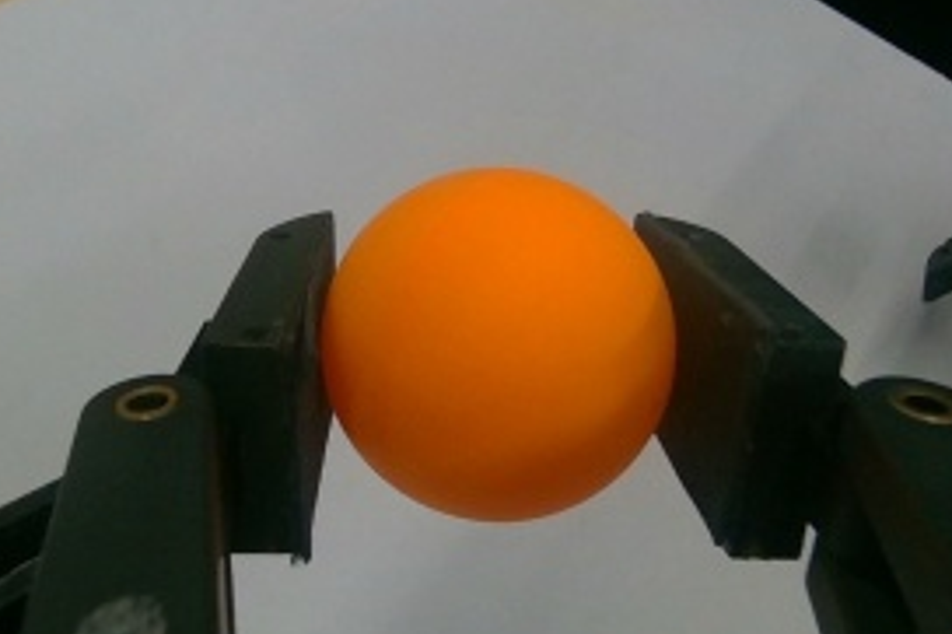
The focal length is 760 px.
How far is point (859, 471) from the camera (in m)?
0.07
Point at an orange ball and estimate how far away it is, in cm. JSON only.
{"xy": [495, 338], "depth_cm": 7.9}
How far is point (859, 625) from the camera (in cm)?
6.7
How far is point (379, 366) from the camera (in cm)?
8.3
